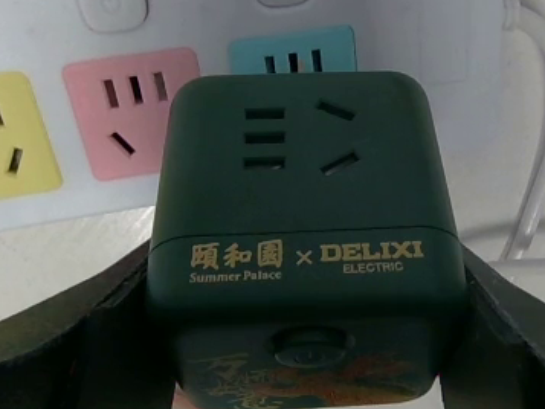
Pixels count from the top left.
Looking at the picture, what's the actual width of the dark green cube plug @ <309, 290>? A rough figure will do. 5 cm
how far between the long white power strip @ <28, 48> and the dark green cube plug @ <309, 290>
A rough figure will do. 10 cm
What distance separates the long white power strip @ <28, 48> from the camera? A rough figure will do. 14 cm
